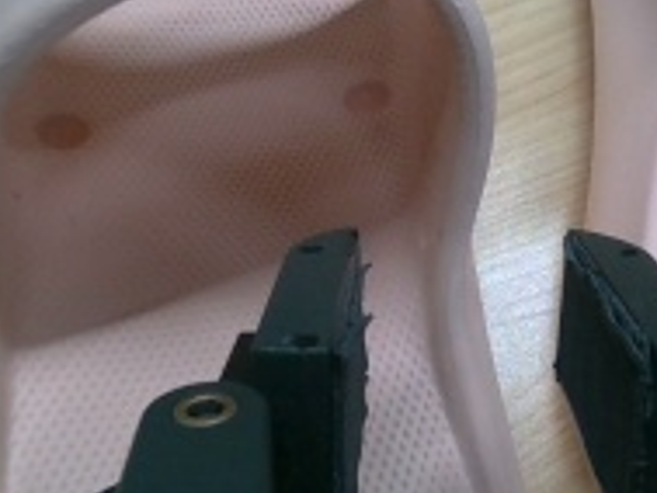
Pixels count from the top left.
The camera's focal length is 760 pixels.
Query: What's the distance to the surface at (1, 1) from the camera position in mm?
Result: Approximately 108 mm
Query: What's the distance to the surface at (314, 88) from the camera position in mm?
Result: Approximately 173 mm
Query: What's the distance to the surface at (471, 133) from the camera position in mm?
Result: Approximately 123 mm
Query: What's the distance to the surface at (547, 411) from the camera position in mm?
Result: Approximately 157 mm
